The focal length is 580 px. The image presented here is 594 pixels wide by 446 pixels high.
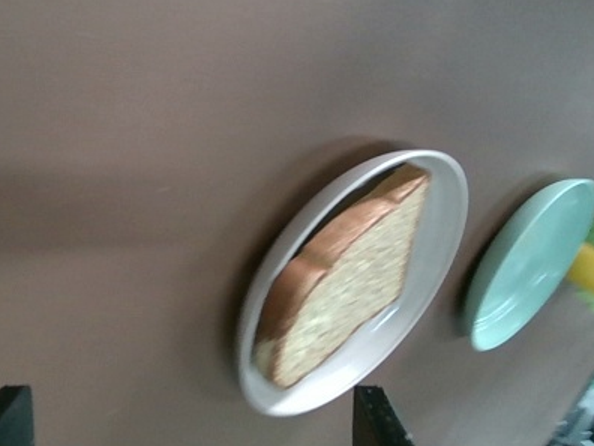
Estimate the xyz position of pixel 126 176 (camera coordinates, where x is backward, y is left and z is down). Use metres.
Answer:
(-0.237, 0.072, -0.019)

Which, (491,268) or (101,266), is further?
(491,268)

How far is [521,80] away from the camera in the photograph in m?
0.44

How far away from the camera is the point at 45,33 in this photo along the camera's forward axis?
0.601 ft

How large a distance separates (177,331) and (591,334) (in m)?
1.06

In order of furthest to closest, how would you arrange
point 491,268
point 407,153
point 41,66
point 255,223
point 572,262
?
point 572,262 → point 491,268 → point 407,153 → point 255,223 → point 41,66

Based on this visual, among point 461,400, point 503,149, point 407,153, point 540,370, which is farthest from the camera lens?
point 540,370

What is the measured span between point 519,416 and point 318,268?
0.93 meters

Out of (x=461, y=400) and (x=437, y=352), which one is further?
(x=461, y=400)

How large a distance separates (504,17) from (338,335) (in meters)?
0.23

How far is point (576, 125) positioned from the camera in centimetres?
56.1

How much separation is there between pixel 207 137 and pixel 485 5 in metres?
0.20

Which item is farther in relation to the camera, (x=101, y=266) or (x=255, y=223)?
(x=255, y=223)

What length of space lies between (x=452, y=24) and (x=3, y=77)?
256 mm

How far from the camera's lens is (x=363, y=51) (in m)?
0.30

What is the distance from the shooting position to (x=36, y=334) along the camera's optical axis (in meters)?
0.25

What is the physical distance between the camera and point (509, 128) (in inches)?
18.24

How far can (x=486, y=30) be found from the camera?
1.217 feet

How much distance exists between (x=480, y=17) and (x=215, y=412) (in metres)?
0.30

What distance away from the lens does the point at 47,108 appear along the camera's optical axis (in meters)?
0.20

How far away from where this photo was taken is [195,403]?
36.1 centimetres

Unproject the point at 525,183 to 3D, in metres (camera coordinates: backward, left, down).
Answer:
(-0.546, -0.204, -0.036)

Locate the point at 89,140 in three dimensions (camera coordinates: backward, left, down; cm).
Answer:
(-21.6, 8.0, -3.2)
